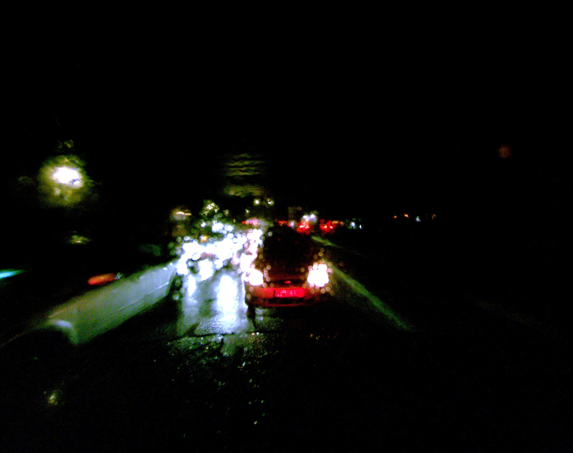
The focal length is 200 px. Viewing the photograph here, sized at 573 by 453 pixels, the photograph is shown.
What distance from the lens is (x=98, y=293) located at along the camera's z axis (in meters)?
2.40

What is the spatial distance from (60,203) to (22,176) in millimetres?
1855

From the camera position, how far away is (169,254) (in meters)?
4.40

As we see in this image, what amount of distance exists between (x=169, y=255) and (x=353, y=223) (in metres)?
62.1

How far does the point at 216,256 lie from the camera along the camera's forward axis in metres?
8.22

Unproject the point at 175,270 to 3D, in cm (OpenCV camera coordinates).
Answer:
(-241, 89, 433)

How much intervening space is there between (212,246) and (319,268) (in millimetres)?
5613

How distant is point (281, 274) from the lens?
3.68 m

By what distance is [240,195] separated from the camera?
22107 millimetres

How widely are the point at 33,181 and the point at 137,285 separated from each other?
39.0ft

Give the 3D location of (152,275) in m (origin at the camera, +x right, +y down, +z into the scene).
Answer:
(-2.43, 0.84, 3.62)

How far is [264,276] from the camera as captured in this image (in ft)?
12.0

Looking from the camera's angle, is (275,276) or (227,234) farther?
(227,234)

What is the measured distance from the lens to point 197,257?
8023mm

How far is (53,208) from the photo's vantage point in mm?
10332

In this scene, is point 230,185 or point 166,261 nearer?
point 166,261

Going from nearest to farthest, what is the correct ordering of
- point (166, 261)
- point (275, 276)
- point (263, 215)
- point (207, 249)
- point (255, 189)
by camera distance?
point (275, 276), point (166, 261), point (207, 249), point (255, 189), point (263, 215)

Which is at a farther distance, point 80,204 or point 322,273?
point 80,204

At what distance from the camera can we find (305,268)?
13.1 ft

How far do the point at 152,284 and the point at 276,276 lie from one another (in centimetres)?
219

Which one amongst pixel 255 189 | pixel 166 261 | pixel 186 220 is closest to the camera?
pixel 166 261

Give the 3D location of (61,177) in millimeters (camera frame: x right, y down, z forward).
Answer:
(-11944, -2735, 10645)

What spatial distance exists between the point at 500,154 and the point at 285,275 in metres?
3.67
